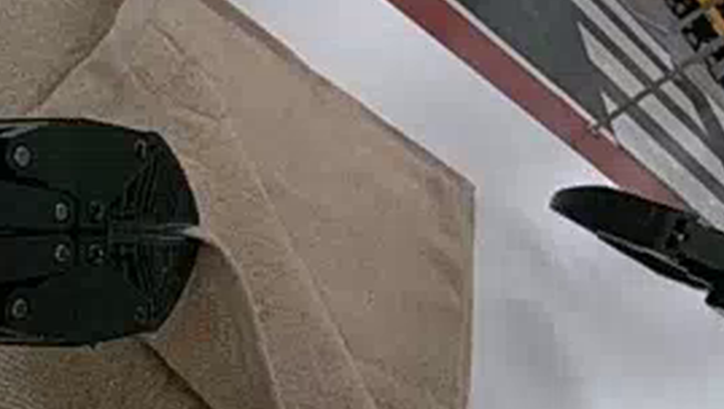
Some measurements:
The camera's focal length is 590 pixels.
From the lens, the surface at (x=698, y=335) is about 62.5cm away.
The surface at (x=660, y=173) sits 395.7cm from the camera.
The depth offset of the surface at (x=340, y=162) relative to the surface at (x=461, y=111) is -16.1cm.
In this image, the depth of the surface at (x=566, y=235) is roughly 54.5cm.
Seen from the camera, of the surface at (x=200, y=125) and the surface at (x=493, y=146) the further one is the surface at (x=493, y=146).
